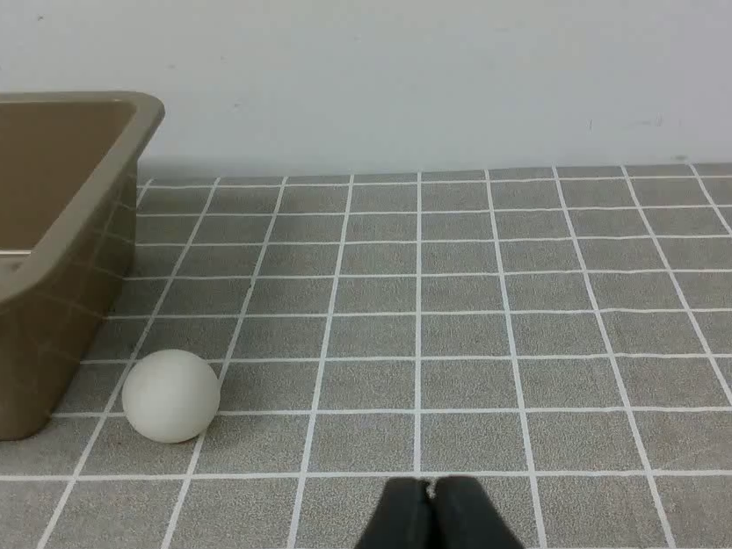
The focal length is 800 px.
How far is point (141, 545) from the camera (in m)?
0.31
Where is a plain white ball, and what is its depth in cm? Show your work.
Pixel: (170, 396)
Opposite edges: (121, 396), (220, 396)
Span in pixels = 220 - 121 = 99 px
Actual span ≈ 4.0 cm
Distance = focal length * actual span / span in pixels = 800 * 4.0 / 99 = 32.3 cm
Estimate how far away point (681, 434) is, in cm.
35.3
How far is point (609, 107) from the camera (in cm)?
55.8
